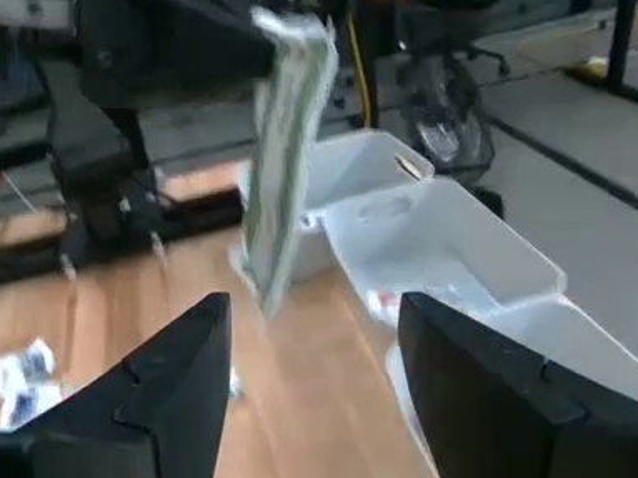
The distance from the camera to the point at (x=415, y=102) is 212.0 centimeters.
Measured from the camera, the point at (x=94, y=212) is 60.7 centimeters away.
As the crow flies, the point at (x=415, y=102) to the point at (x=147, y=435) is 217.1 centimeters.
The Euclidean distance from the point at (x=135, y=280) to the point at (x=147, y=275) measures 1.4 centimeters.
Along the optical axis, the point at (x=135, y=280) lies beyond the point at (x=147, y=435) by 53.9 centimeters.
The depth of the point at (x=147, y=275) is 60.2 centimeters.
